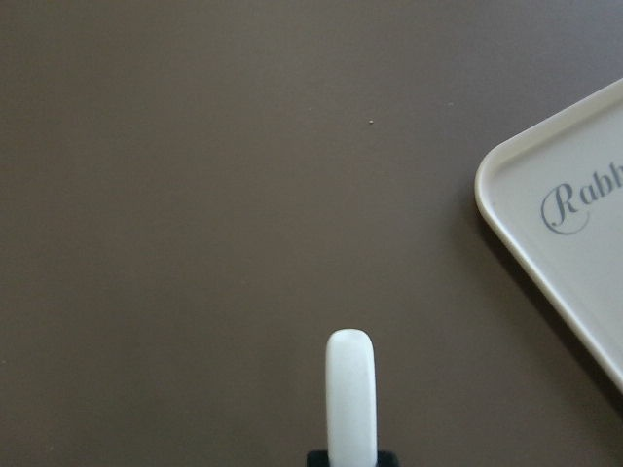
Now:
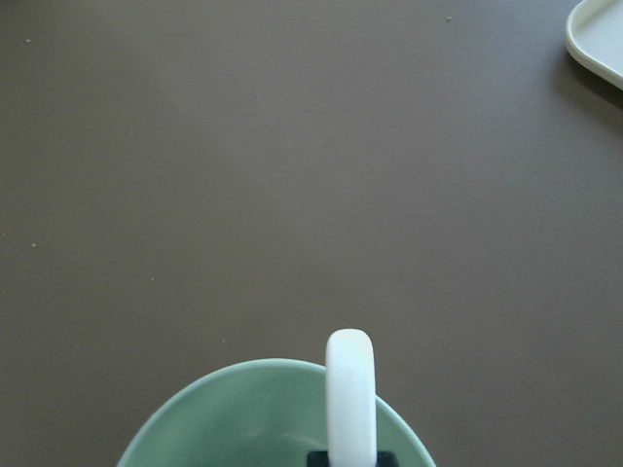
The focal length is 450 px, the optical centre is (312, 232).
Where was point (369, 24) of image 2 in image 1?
[286, 108]
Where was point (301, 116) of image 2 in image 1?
[186, 205]
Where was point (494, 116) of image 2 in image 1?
[375, 256]
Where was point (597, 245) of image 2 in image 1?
[425, 440]
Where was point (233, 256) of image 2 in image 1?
[76, 354]
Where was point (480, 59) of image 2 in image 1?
[383, 181]
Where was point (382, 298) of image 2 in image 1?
[200, 442]
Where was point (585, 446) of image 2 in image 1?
out of view
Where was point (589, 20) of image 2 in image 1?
[507, 163]
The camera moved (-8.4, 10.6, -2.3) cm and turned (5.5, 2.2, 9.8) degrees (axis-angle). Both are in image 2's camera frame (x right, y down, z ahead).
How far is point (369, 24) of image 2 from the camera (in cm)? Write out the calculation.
Same point in image 1: (286, 108)
Lens distortion: small
Corrected for the turn = (286, 108) rotated by (-5.5, -2.2, -9.8) degrees = (253, 160)
Parallax in y = 160 - 24 = 136 px
Pixels from centre = 160 - 232 = -72 px
Depth = (focal length * move down - pixels from centre * move ahead) / parallax = (450 * 10.6 - (-72) * (-2.3)) / 136 = (4770 - 165.6) / 136 = 4604.4 / 136 = 33.9 cm
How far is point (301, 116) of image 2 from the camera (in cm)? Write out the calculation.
Same point in image 1: (186, 205)
Lens distortion: small
Corrected for the turn = (186, 205) rotated by (-5.5, -2.2, -9.8) degrees = (168, 272)
Parallax in y = 272 - 116 = 156 px
Pixels from centre = 272 - 232 = 40 px
Depth = (focal length * move down - pixels from centre * move ahead) / parallax = (450 * 10.6 - 40 * (-2.3)) / 156 = (4770 - (-92)) / 156 = 4862 / 156 = 31.2 cm
